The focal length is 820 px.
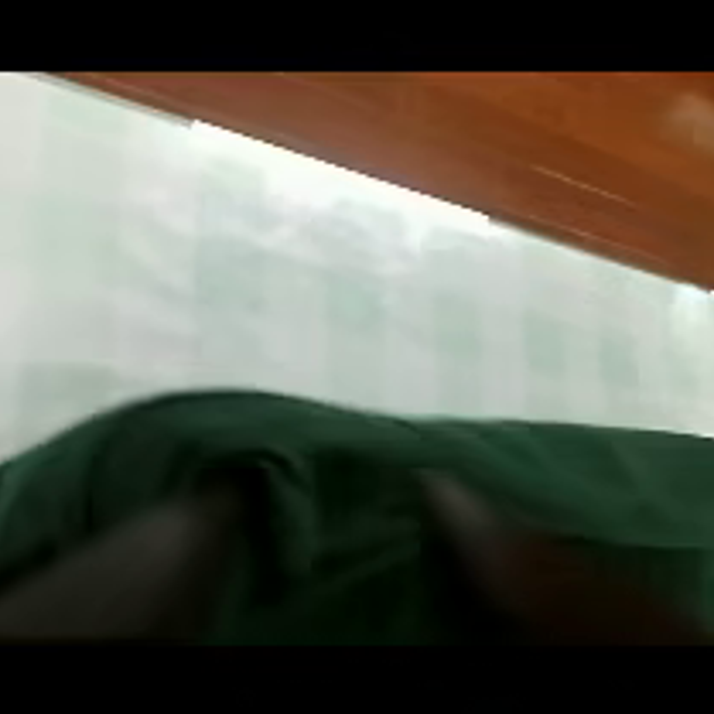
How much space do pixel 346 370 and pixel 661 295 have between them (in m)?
0.309

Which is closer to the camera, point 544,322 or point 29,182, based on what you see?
point 29,182

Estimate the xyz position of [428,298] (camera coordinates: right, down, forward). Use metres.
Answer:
(0.043, -0.035, 0.491)

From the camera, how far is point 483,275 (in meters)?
0.523

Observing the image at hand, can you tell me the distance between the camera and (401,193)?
49.9cm

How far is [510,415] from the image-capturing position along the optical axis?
50.8 cm

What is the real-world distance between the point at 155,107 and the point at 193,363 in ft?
0.435

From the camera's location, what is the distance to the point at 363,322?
458mm

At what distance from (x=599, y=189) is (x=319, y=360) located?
0.977ft

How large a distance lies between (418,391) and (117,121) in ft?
0.703

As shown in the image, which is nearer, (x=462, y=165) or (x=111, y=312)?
(x=111, y=312)

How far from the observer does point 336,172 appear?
47.2cm

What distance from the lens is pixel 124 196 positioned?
392 mm

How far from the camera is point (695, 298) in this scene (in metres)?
0.658

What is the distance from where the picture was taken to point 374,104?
0.501 metres

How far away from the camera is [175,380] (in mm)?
384

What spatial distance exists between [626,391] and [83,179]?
39.0 centimetres

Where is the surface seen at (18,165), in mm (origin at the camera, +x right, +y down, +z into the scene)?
(-151, -86, 365)

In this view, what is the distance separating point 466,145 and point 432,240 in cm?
8.2

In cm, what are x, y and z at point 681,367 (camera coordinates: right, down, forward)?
(24.6, 0.8, 62.7)

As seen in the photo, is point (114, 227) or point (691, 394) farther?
point (691, 394)
